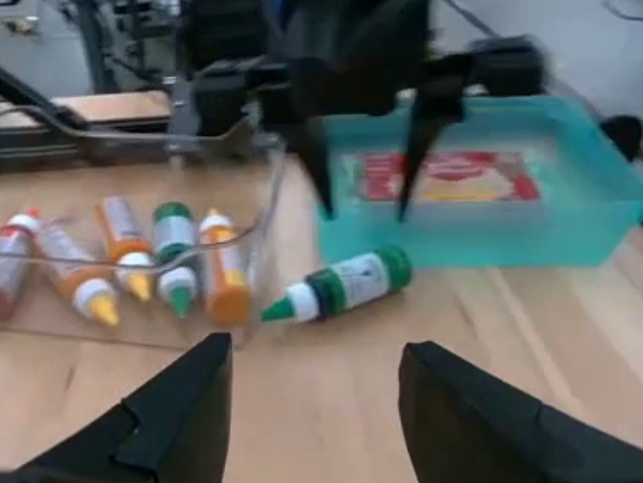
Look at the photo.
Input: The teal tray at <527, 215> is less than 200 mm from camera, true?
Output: No.
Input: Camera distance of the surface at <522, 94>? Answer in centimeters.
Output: Somewhere near 28.4 cm.
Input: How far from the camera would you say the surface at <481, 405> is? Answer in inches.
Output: 3.0 in.
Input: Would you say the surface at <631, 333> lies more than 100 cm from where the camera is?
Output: No.
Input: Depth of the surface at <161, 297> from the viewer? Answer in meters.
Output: Looks like 0.418 m.
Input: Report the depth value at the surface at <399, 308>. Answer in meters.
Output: Its depth is about 0.429 m.
